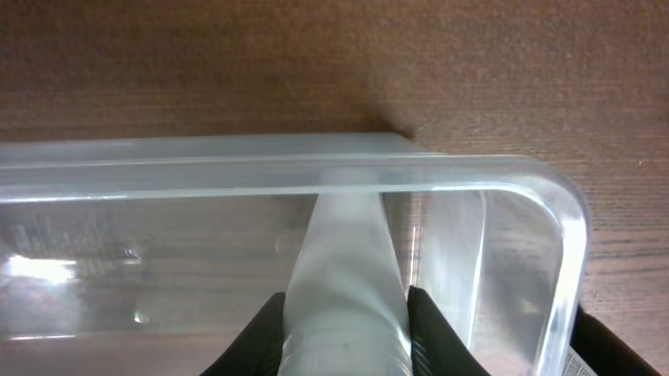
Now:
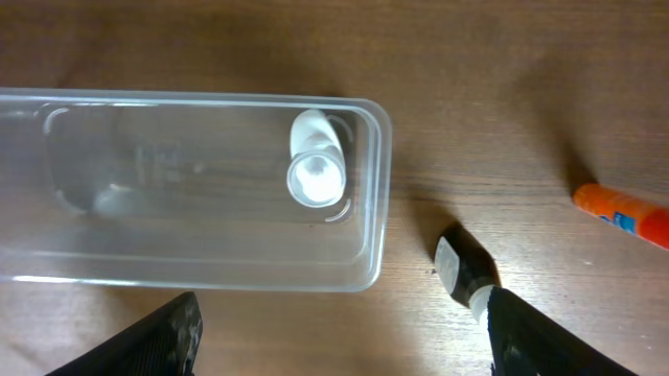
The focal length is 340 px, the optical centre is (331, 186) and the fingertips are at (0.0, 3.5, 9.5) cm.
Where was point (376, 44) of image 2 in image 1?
[445, 10]
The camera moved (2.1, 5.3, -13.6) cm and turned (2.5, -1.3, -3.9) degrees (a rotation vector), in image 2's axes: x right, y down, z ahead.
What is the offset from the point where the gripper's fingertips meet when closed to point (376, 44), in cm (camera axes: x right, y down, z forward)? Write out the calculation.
Match in image 1: (445, 10)
Lens distortion: small
Corrected for the turn = (445, 10) rotated by (-2.5, 1.3, 3.9) degrees = (462, 35)
Disparity in x = 462 - 376 = 86 px
Pixels from centre = 462 - 331 = 131 px
Depth = (focal length * move right - pixels from centre * move ahead) / disparity = (340 * 2.1 - 131 * (-13.6)) / 86 = (714 - (-1781.6)) / 86 = 2495.6 / 86 = 29.0 cm
Right of the camera = (x - centre x) * depth / focal length = (376 - 331) * 29.0 / 340 = 3.8 cm
Down from the camera = (y - centre y) * depth / focal length = (44 - 186) * 29.0 / 340 = -12.1 cm
From the fingertips = (right, down, depth) - fingertips = (3.8, -12.1, 29.0) - (0.0, 3.5, 9.5) = (3.8, -15.6, 19.5) cm
Between the fingers? no
